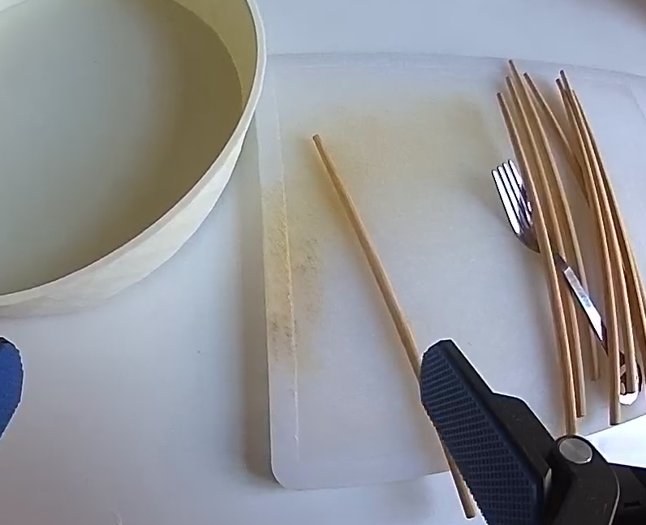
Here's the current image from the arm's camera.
### Along the viewing direction, how far away is the surface at [389, 179]? Roughly is fine. Answer in a sentence.
The camera is separated from the surface at [389, 179] by 30 centimeters.

### distance camera the surface at [444, 53]
Roughly is fine. Answer in a sentence.
From the lens, the surface at [444, 53] is about 36 centimeters away.

### Tell me how far into the scene the surface at [326, 264] sits, measured from the camera. Roughly is fine. Answer in a sentence.
The estimated depth of the surface at [326, 264] from the camera is 28 centimeters.

